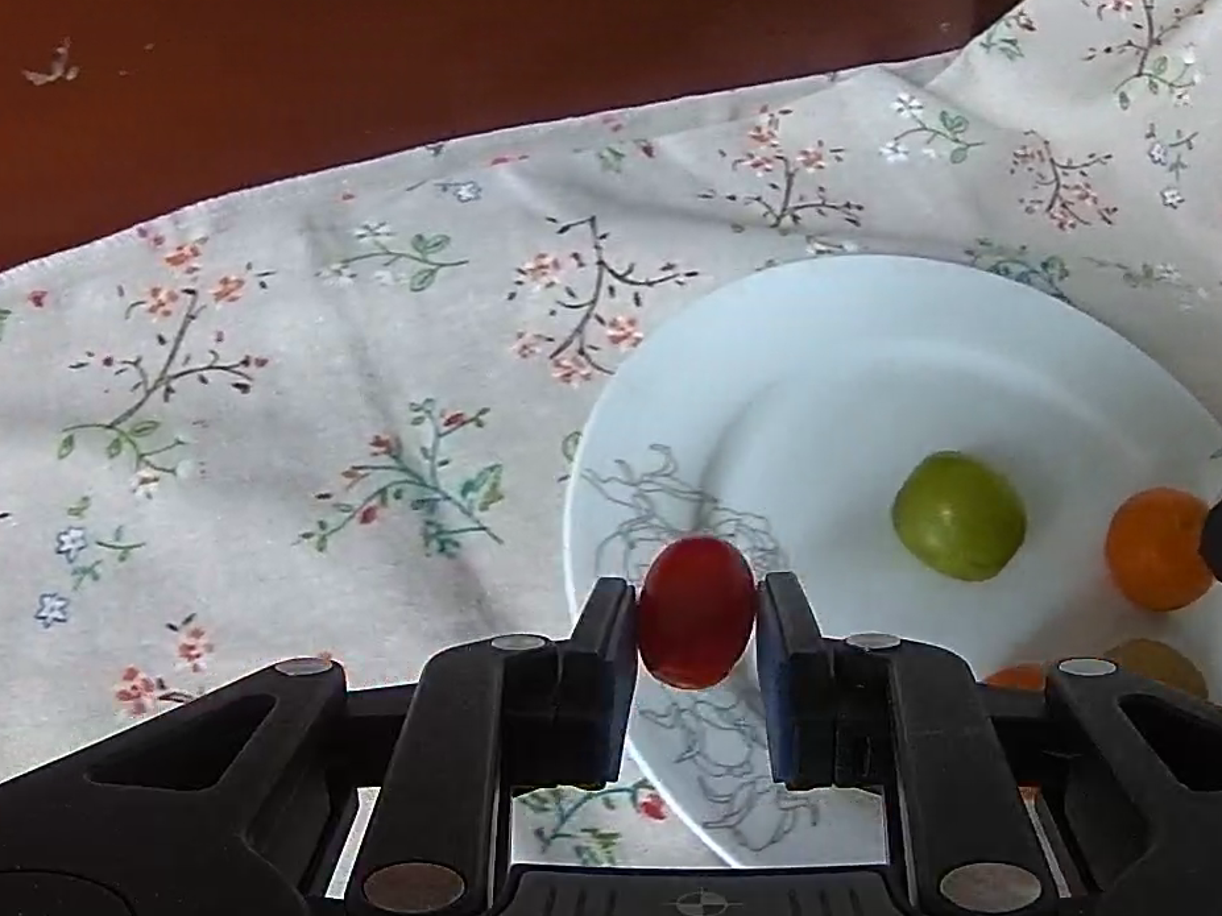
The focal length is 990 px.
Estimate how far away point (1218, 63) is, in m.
0.33
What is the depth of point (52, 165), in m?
0.23
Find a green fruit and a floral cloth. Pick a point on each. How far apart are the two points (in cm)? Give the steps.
Green fruit: pixel (955, 509), depth: about 22.2 cm
Floral cloth: pixel (193, 450), depth: about 22.1 cm
Difference across the image: about 18.6 cm
Depth difference = 22.2 - 22.1 = 0.1 cm
Total distance = sqrt(difference across the image^2 + depth difference^2) = sqrt(18.6^2 + 0.1^2) = 18.6 cm
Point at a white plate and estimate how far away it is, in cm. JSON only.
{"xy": [771, 419], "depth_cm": 25.8}
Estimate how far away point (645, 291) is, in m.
0.28
